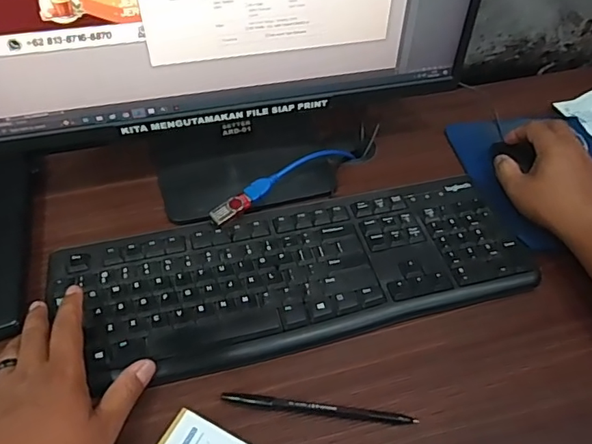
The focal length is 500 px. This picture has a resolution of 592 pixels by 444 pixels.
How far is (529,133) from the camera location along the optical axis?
20.73 inches

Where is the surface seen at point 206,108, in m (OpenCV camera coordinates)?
(-0.092, -0.116, 0.505)

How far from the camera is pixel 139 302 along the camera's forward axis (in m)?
0.433

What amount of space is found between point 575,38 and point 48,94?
719 millimetres

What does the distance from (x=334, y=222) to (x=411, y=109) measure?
0.807 ft

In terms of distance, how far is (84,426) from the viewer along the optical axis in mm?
335

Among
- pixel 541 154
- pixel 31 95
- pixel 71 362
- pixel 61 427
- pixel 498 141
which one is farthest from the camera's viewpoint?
pixel 498 141

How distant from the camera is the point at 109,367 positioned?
39.2 centimetres

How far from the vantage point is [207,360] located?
0.409 m

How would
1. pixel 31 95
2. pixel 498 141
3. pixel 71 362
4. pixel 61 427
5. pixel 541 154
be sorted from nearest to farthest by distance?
pixel 61 427, pixel 71 362, pixel 31 95, pixel 541 154, pixel 498 141

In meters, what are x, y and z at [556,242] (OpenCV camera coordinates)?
(0.256, 0.020, 0.487)

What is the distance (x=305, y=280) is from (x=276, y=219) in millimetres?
79

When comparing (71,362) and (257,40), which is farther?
(257,40)

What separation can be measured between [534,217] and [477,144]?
137 mm

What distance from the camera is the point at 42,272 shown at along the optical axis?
473 millimetres

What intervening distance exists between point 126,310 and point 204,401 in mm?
105

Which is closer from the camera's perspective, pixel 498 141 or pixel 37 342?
pixel 37 342

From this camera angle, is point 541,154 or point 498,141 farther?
point 498,141

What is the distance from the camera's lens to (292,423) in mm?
379

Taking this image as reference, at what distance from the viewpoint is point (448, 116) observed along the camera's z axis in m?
0.644

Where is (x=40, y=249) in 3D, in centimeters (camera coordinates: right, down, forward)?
(-25.8, 2.8, 50.1)

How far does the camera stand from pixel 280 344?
1.370 ft

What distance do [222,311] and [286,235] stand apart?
102 millimetres
